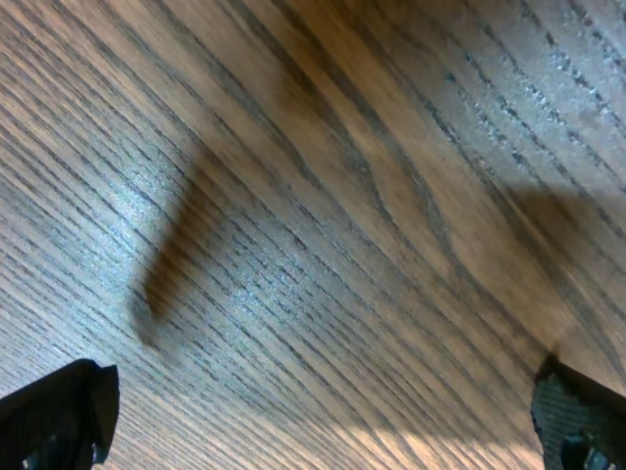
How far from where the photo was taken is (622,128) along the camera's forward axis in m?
0.071

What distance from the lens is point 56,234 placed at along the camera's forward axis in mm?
95

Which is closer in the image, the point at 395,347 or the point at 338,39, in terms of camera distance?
the point at 338,39

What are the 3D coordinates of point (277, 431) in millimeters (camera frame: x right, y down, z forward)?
(-10, 54, 117)

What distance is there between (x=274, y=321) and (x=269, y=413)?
32 millimetres

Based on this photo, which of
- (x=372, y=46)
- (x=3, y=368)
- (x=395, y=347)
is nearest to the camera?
(x=372, y=46)

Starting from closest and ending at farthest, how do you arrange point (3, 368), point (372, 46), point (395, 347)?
point (372, 46), point (395, 347), point (3, 368)

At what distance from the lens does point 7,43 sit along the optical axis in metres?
0.077

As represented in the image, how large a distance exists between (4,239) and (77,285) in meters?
0.019

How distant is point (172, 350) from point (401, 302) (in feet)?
0.192

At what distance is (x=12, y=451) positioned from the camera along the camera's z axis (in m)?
0.066

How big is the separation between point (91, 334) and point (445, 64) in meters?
0.103

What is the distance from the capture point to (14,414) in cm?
6.6

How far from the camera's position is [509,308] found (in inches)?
3.54

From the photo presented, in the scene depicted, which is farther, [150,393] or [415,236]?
[150,393]

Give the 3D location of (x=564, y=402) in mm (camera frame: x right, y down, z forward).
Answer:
(49, 33, 82)

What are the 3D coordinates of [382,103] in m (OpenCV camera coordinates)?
(0.012, -0.023, 0.074)

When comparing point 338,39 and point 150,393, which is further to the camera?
point 150,393

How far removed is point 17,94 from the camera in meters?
0.081

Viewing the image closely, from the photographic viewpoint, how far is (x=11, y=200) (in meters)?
0.092

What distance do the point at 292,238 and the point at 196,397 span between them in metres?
0.057

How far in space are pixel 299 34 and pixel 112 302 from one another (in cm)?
7.5

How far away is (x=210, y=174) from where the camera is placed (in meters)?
0.084
